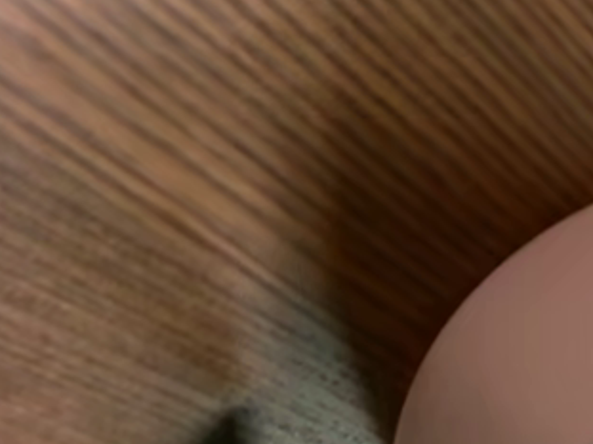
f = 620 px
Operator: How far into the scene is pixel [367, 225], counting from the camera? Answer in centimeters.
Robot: 9.6 cm
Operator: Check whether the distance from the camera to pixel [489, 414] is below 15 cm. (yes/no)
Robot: yes
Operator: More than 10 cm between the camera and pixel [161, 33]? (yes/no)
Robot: no
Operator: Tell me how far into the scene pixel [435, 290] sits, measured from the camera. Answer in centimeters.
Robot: 10.2 cm
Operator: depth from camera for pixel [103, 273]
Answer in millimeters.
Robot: 95 mm
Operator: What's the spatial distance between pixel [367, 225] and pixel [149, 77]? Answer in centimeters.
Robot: 3.8 cm
